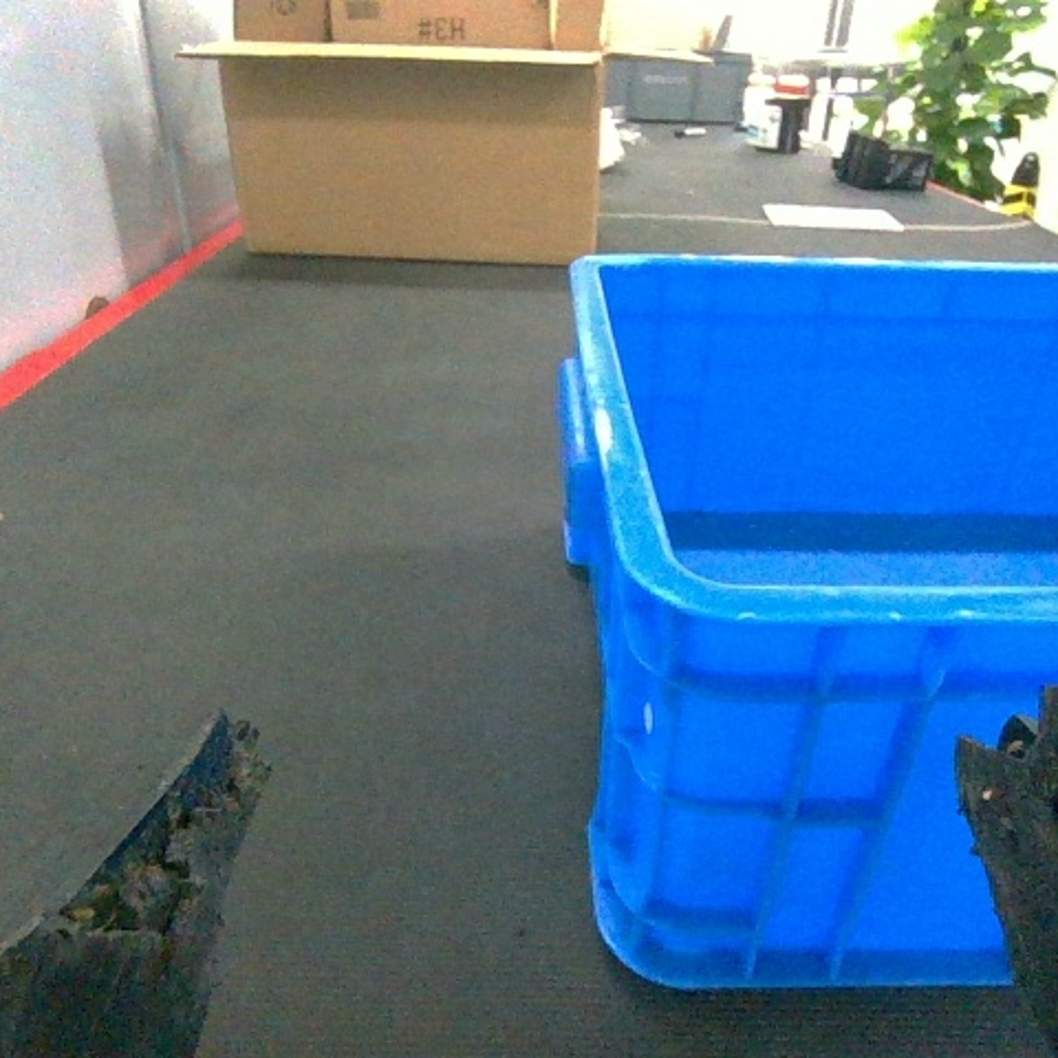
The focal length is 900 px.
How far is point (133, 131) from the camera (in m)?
1.032
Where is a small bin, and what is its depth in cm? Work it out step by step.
Pixel: (876, 166)
Endpoints: (843, 155), (926, 178)
Apparent size = sqrt((926 - 843)^2 + (178 - 155)^2) = 86 px
Real size: about 16.8 cm
Distance from the camera = focal length * real size / apparent size = 900 * 16.8 / 86 = 175.8 cm
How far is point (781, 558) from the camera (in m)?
0.527
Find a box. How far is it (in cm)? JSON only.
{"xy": [882, 501], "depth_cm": 56.2}
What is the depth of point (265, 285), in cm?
103.3
